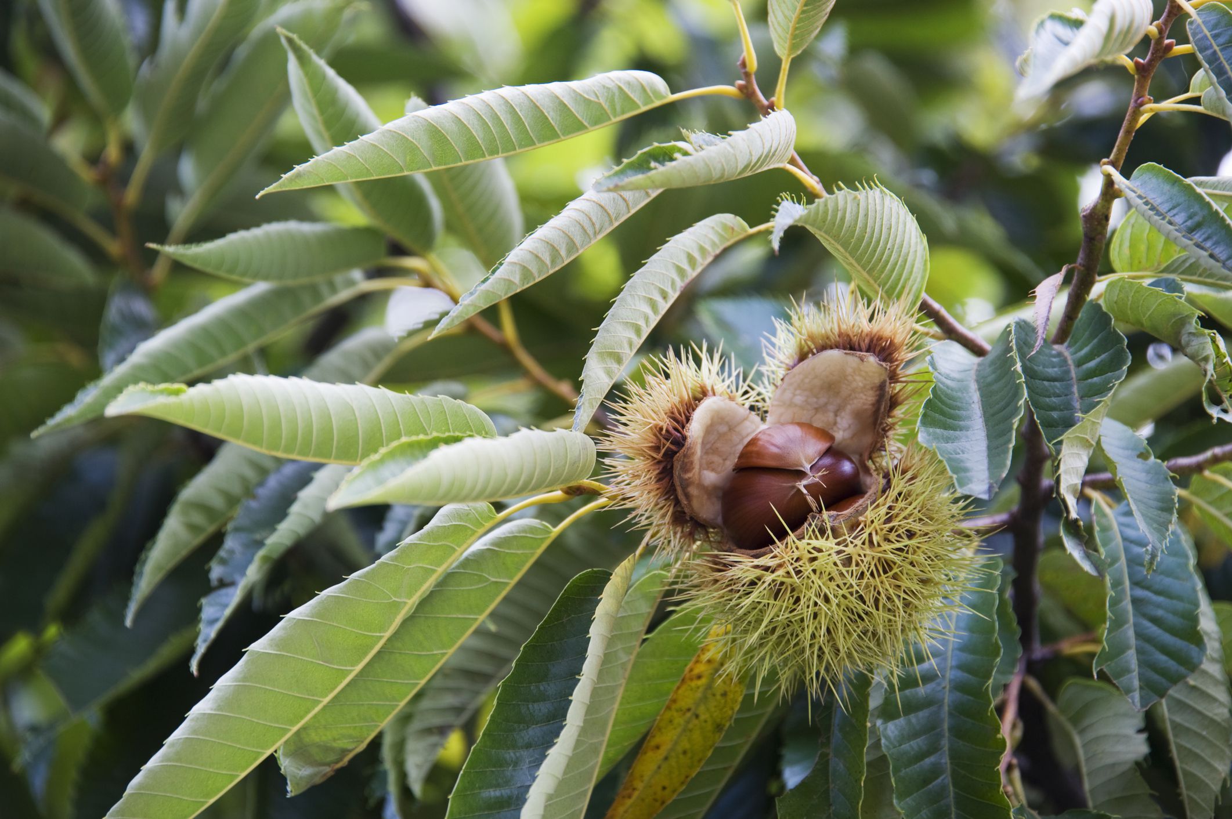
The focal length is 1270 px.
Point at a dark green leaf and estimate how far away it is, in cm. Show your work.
Pixel: (974, 413)
Opposite edges: (974, 355), (974, 495)
Apparent span = 495 − 355 = 140 px
Actual span ≈ 3.1 cm
Distance from the camera = focal length × actual span ÷ apparent span = 1270 × 3.1 ÷ 140 = 28.1 cm
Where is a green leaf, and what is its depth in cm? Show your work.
Pixel: (482, 127)
Opposite edges: (267, 190), (663, 83)
Apparent span = √((663 − 267)² + (190 − 83)²) = 410 px
Actual span ≈ 9.3 cm
Distance from the camera = focal length × actual span ÷ apparent span = 1270 × 9.3 ÷ 410 = 28.8 cm
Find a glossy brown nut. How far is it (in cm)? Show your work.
Pixel: (785, 447)
Opposite edges: (736, 460), (833, 437)
Apparent span = √((833 − 736)² + (460 − 437)²) = 100 px
Actual span ≈ 2.5 cm
Distance from the camera = focal length × actual span ÷ apparent span = 1270 × 2.5 ÷ 100 = 31.8 cm
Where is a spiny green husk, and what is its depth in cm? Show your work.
Pixel: (844, 585)
Opposite edges: (723, 642), (960, 528)
Apparent span = √((960 − 723)² + (642 − 528)²) = 263 px
Actual span ≈ 6.2 cm
Distance from the camera = focal length × actual span ÷ apparent span = 1270 × 6.2 ÷ 263 = 29.9 cm
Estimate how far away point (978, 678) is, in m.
0.315
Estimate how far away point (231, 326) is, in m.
0.390
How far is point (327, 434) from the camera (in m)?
0.280
